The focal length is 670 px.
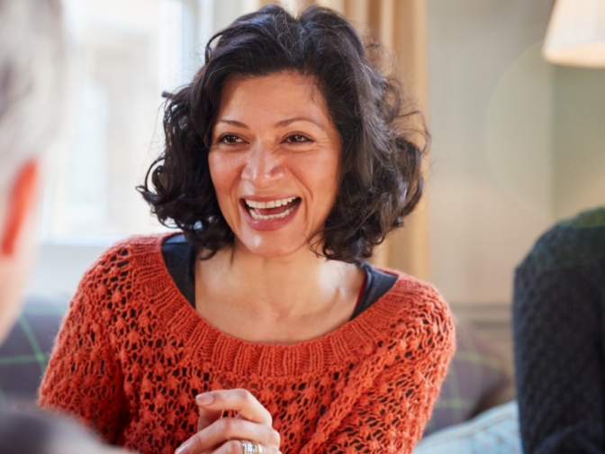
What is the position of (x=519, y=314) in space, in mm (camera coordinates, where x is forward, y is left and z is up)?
(956, -311, -126)

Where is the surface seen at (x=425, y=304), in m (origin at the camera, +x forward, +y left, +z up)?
(0.95, -0.17, -0.11)

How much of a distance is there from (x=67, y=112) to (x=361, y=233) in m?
0.61

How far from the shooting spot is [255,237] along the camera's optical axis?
840 millimetres

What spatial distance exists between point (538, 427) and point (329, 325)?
12.8 inches

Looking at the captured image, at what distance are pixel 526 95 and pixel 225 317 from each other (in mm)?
971

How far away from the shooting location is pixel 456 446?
3.98 ft

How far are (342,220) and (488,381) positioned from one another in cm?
77

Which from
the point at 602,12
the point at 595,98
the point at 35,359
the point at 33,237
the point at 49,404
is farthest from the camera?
the point at 595,98

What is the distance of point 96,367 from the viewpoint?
870mm

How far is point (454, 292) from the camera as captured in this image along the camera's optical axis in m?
1.65

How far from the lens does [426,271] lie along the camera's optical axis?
5.00 ft

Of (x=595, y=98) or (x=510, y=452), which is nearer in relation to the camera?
(x=510, y=452)

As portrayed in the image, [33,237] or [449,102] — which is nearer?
[33,237]

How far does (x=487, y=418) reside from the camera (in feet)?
4.25

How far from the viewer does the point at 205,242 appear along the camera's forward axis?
3.08ft

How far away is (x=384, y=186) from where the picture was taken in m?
0.93

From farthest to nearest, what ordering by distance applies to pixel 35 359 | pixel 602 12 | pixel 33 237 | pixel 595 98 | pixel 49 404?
pixel 595 98 → pixel 602 12 → pixel 35 359 → pixel 49 404 → pixel 33 237

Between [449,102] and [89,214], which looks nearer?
[89,214]

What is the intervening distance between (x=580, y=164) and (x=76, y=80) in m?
1.26

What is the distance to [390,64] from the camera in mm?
1024

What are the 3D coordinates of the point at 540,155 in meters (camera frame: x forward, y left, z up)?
(1.52, -0.55, 0.16)

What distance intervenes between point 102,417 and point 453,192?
998 millimetres
